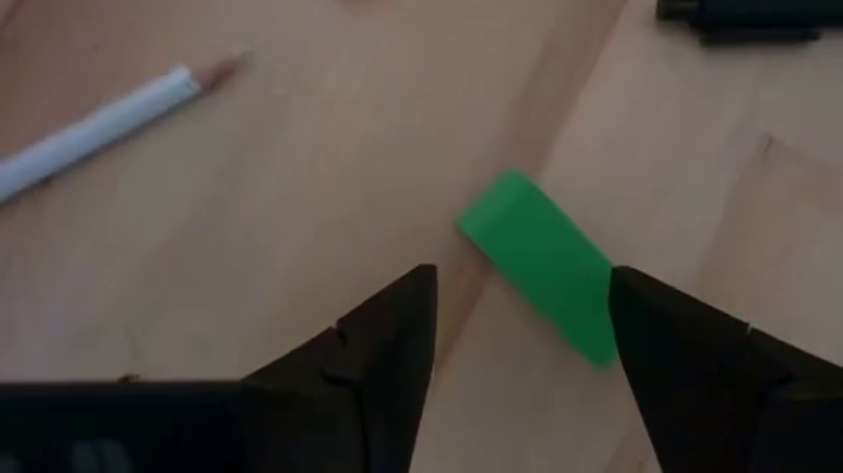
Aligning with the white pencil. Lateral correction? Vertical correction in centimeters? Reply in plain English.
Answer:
Approximately 10 centimeters left and 3 centimeters up.
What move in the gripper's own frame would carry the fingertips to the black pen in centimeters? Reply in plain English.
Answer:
The black pen is 8 centimeters right, 6 centimeters up and 5 centimeters forward.
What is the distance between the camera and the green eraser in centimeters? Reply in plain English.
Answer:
Depth: 12 centimeters.
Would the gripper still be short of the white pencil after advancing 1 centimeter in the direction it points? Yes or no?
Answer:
Yes
